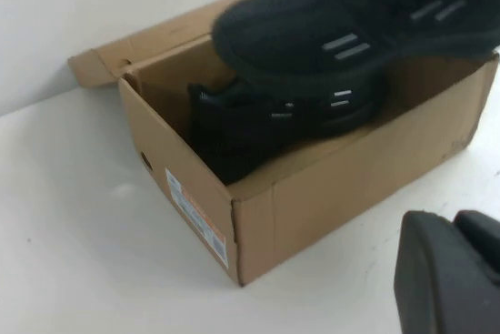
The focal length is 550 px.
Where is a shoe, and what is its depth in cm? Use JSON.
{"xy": [241, 127], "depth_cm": 57.1}
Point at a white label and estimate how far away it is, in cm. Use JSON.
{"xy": [188, 206], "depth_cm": 53.7}
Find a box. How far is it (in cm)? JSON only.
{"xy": [255, 223], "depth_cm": 45.3}
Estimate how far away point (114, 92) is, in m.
0.752
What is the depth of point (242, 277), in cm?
50.1
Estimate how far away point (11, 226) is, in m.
0.592
